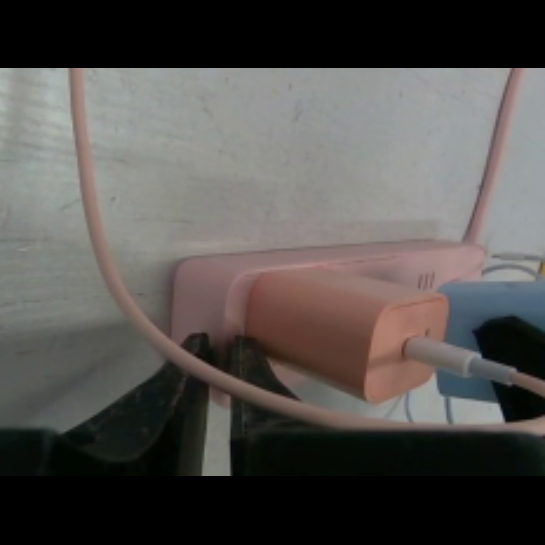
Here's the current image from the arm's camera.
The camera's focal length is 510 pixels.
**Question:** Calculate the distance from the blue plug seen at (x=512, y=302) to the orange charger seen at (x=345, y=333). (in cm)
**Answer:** 7.9 cm

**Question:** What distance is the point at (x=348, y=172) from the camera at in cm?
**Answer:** 22.3 cm

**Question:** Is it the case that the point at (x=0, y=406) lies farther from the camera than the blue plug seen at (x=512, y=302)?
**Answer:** no

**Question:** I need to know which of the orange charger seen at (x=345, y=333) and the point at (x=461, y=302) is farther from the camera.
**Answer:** the point at (x=461, y=302)

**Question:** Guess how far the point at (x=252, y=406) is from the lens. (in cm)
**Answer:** 9.2 cm

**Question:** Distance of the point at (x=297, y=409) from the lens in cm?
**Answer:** 8.9 cm

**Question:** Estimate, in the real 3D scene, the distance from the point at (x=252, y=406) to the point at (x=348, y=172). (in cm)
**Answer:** 15.2 cm

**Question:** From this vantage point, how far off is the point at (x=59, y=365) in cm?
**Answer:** 13.5 cm

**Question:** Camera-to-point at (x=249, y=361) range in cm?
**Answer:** 11.9 cm

